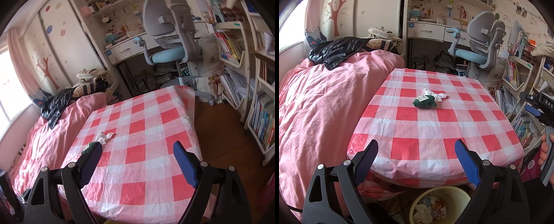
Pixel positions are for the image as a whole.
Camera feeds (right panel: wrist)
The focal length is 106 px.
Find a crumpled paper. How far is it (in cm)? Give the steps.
Location: (434, 94)
Edge pixels: (423, 93), (444, 98)
Size in pixels = sqrt((444 - 423)^2 + (98 - 93)^2) = 22 px
True size ≈ 7.4 cm
Depth = focal length * true size / size in pixels = 106 * 7.4 / 22 = 35.7 cm
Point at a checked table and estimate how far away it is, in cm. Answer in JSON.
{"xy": [433, 123], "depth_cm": 26.9}
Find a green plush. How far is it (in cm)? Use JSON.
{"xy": [424, 102], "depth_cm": 30.1}
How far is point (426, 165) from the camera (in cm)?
18.2
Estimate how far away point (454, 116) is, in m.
0.30
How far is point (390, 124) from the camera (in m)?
0.25
